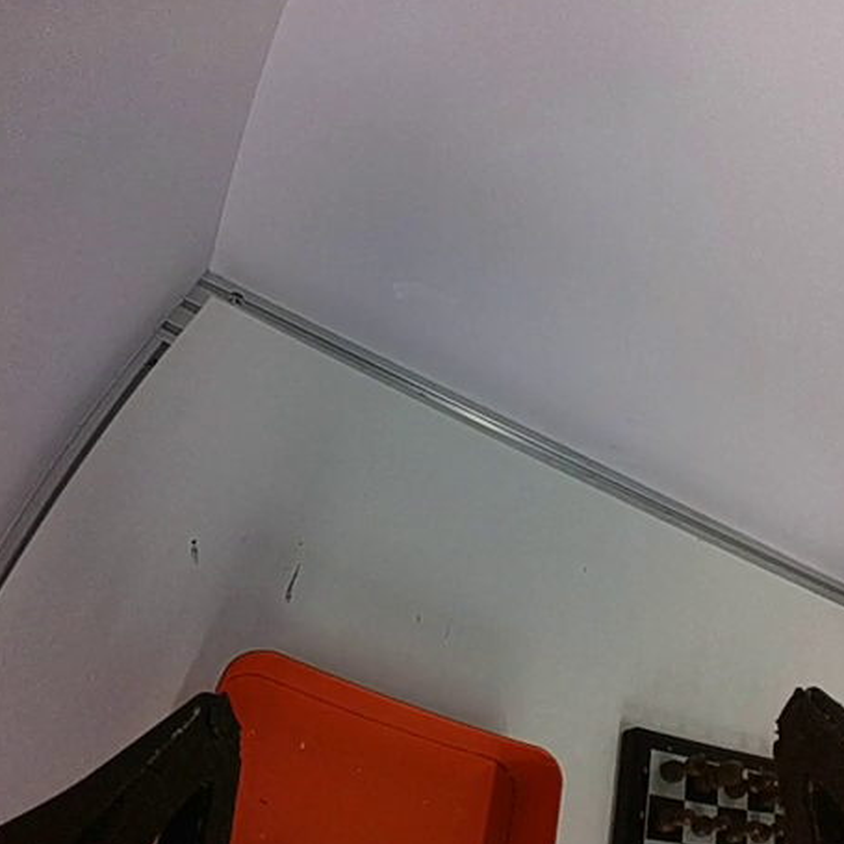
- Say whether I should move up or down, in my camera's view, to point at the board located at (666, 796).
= down
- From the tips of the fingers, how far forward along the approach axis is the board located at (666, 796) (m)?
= 0.157
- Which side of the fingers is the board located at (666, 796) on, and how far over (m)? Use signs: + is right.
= +0.105
